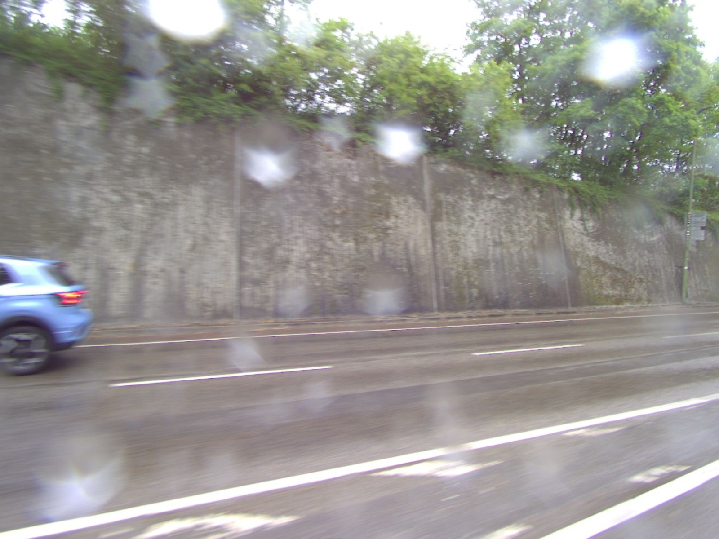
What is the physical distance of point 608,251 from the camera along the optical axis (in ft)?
59.4

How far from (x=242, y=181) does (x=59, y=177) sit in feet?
13.2

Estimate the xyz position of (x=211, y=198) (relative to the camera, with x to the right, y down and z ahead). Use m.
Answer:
(-3.65, -1.69, 10.75)

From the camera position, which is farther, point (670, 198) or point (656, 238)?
point (670, 198)

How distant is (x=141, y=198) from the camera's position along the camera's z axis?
391 inches

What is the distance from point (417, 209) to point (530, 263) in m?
4.93

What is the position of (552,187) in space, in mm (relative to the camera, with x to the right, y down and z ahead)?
(7285, -2983, 17222)

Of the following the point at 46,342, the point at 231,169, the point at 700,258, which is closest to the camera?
the point at 46,342

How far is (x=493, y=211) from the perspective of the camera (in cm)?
1552

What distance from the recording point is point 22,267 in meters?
5.84

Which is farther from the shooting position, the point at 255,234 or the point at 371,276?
the point at 371,276

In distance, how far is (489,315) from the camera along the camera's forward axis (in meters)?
13.9

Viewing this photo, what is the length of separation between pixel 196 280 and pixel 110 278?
5.93 feet

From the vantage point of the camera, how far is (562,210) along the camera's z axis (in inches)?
680

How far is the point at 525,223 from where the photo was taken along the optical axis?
16105 mm

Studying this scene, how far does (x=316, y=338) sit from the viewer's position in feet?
38.0

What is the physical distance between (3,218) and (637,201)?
22.3 m

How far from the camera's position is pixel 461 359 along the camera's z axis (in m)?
7.54

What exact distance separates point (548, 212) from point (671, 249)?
7.73m

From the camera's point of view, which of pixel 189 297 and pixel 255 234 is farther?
pixel 255 234

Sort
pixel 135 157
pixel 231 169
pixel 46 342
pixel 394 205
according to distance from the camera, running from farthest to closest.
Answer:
pixel 394 205 → pixel 231 169 → pixel 135 157 → pixel 46 342

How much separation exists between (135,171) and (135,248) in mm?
1757

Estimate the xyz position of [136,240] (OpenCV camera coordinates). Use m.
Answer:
(-5.05, -0.64, 9.75)
